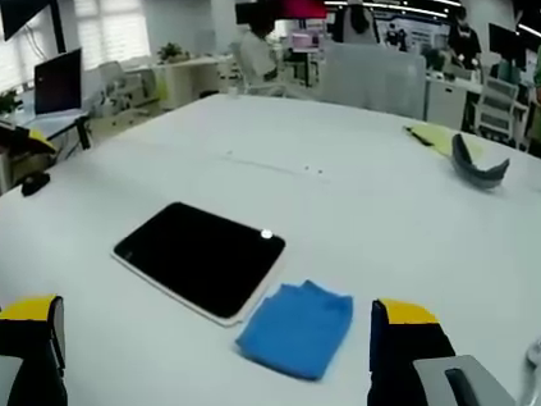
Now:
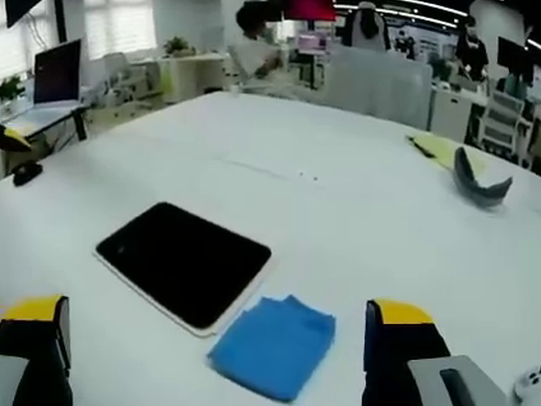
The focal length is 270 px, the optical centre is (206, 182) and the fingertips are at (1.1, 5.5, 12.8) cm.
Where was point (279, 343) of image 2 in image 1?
[301, 326]
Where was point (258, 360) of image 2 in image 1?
[283, 343]
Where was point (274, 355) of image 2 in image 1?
[297, 337]
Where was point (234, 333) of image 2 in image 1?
[258, 320]
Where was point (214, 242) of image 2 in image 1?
[230, 238]
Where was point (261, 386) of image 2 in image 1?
[288, 367]
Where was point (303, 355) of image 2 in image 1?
[324, 336]
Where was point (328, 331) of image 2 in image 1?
[346, 310]
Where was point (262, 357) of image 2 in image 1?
[287, 340]
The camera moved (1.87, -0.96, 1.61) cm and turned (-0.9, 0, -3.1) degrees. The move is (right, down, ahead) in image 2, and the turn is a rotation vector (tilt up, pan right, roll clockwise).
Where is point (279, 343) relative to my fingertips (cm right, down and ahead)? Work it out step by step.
Same point in image 1: (301, 326)
Lens distortion: too large to triangulate
Depth by eye ≈ 23.6 cm
Right of the camera ≈ 7.5 cm
Down from the camera ≈ 16.6 cm
Offset = (right, down, depth) - fingertips = (7.5, 16.6, 23.6) - (1.1, 5.5, 12.8) = (6.4, 11.1, 10.8) cm
Between the fingers? no
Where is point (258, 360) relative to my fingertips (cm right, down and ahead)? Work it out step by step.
Same point in image 1: (283, 343)
Lens distortion: too large to triangulate
Depth by eye ≈ 22.2 cm
Right of the camera ≈ 5.1 cm
Down from the camera ≈ 17.6 cm
Offset = (right, down, depth) - fingertips = (5.1, 17.6, 22.2) - (1.1, 5.5, 12.8) = (4.0, 12.1, 9.4) cm
Between the fingers? no
